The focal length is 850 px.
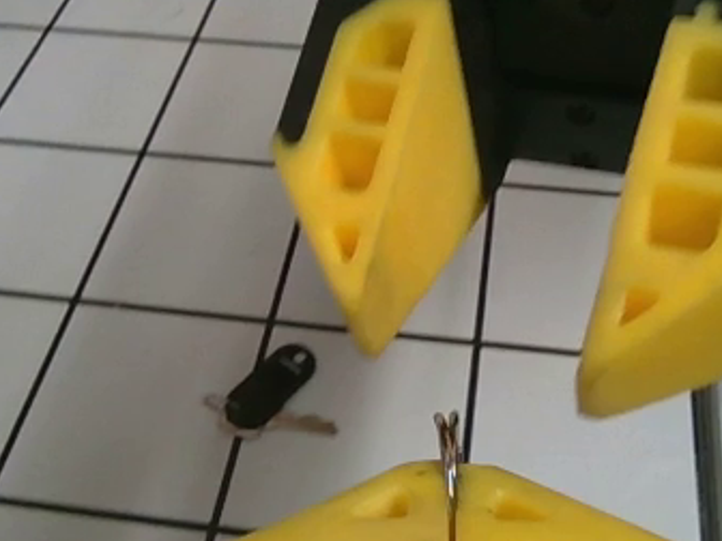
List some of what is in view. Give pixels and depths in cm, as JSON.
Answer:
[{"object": "key", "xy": [271, 387], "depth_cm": 39.5}, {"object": "tiled floor", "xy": [7, 129], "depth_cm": 50.9}]

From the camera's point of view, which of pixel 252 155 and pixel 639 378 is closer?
pixel 639 378

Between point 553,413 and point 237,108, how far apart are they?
25.8 centimetres

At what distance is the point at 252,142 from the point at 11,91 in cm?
16.0

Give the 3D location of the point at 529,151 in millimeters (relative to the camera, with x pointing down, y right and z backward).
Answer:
(-28, 40, -197)

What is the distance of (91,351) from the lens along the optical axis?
419 millimetres

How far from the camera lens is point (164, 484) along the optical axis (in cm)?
37.7

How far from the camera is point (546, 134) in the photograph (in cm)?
19.0

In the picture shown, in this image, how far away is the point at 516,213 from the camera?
1.461 feet

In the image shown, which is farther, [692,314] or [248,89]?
[248,89]

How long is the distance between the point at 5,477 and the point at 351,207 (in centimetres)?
30.3

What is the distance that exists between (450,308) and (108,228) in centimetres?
18.7

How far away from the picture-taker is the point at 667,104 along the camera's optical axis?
0.413ft

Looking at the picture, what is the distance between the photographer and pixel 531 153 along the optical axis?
7.76 inches

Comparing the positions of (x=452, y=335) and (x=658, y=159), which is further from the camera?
(x=452, y=335)

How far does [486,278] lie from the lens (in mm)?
423

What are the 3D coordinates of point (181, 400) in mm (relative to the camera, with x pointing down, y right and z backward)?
(58, -81, -399)

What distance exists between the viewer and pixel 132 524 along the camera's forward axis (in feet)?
1.209
